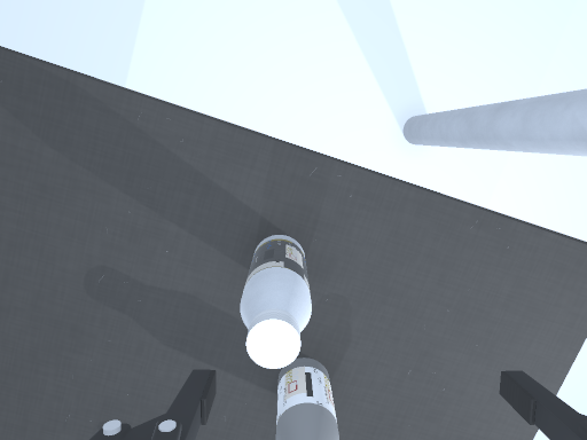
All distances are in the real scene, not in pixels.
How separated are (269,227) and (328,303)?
92 mm

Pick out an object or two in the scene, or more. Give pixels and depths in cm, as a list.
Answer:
- bottle [276,301]: 23.4 cm

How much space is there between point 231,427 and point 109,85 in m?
0.344

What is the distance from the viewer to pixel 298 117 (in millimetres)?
1226

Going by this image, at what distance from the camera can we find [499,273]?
36.8 cm

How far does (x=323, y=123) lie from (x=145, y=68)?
568 millimetres

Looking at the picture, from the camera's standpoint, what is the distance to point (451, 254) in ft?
1.194

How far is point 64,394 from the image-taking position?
1.275ft

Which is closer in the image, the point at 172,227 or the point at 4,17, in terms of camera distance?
the point at 172,227

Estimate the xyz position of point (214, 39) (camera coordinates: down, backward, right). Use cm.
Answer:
(-54.0, -117.5, -23.5)

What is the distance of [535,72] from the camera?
1.208 metres

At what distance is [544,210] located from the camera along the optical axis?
1.299 meters

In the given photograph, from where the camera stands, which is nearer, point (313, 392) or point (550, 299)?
point (313, 392)

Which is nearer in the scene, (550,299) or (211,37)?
(550,299)

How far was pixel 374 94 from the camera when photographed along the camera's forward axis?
1215 millimetres

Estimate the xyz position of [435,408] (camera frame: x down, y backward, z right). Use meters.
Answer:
(0.191, -0.398, 0.143)

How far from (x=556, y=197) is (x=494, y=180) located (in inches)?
8.60

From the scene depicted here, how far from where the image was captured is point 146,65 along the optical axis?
1.188 metres
